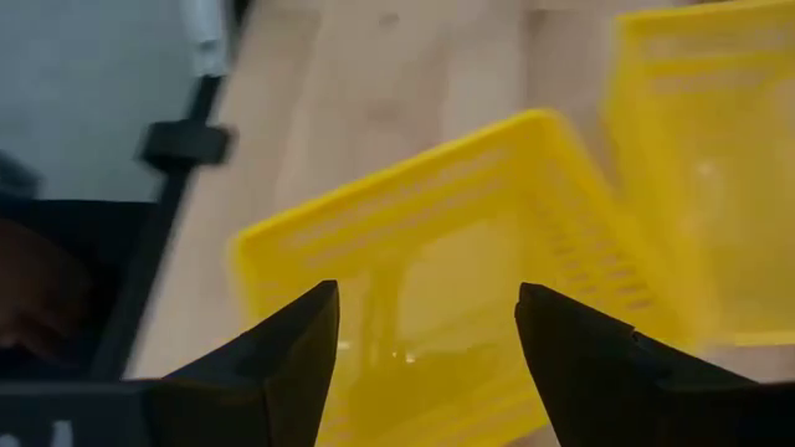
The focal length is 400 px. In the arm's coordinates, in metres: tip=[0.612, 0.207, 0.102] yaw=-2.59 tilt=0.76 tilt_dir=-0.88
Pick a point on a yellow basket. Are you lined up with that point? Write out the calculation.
Yellow basket: pixel (449, 286)
Going straight down, the gripper lands at: (442, 339)
Error right in the image ≈ 0.005 m
Error up in the image ≈ 0.027 m
Image right, in the arm's axes = (cos(yaw), sin(yaw)) = (cos(-2.59), sin(-2.59)) = (-0.852, -0.524)
Image up, in the arm's axes = (-sin(yaw), cos(yaw)) = (0.524, -0.852)
Move = error right × image right + error up × image up = 0.005 × (-0.852, -0.524) + 0.027 × (0.524, -0.852) = (0.010, -0.026) m
Target = tip + move = (0.612, 0.207) + (0.010, -0.026) = (0.622, 0.181) m
Length of the move = √(0.010² + (-0.026)²) = 0.028 m
Lined up (within 0.02 m)? 0.028 ≥ 0.02, so no
